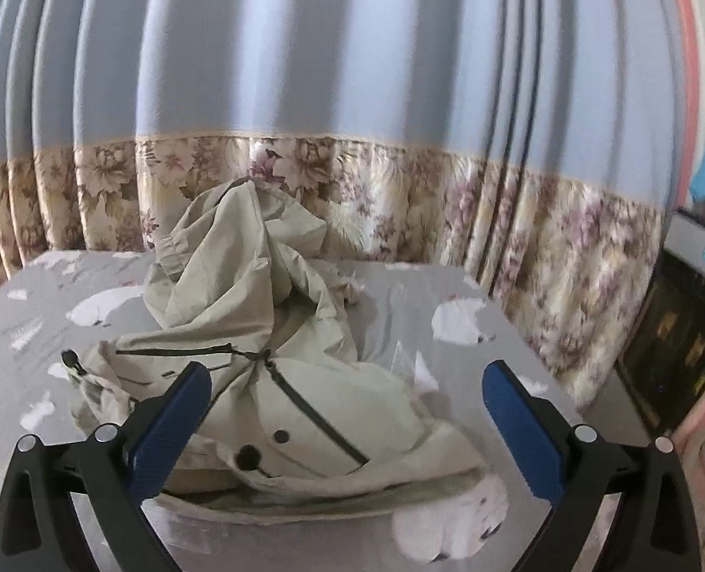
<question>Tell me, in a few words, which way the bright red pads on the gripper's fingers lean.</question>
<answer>The pads are blue, and lean inward.</answer>
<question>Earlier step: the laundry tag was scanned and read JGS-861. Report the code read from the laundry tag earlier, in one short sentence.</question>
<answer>The laundry tag read JGS-861.</answer>
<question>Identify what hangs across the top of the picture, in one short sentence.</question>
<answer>It is a curtain.</answer>
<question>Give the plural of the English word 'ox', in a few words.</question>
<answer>The plural is 'oxen'.</answer>
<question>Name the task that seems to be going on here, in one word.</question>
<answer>Folding</answer>
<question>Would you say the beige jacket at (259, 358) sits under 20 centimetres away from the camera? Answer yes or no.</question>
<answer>No.</answer>
